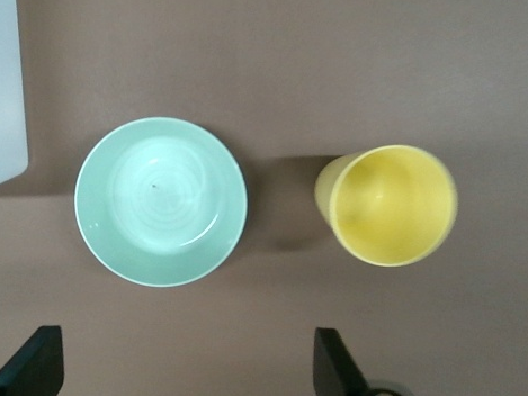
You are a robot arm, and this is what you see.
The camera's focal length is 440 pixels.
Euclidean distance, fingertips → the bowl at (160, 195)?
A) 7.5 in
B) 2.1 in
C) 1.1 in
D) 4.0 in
A
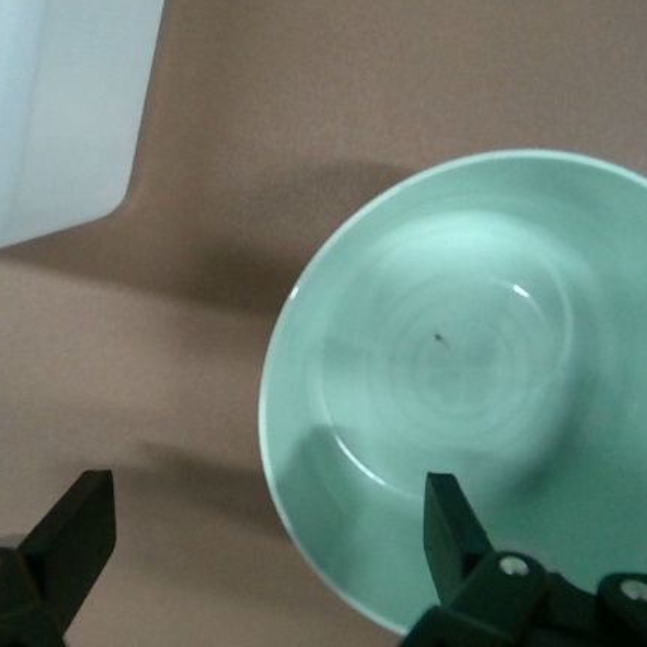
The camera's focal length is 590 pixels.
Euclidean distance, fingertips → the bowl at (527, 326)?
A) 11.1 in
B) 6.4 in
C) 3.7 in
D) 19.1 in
C
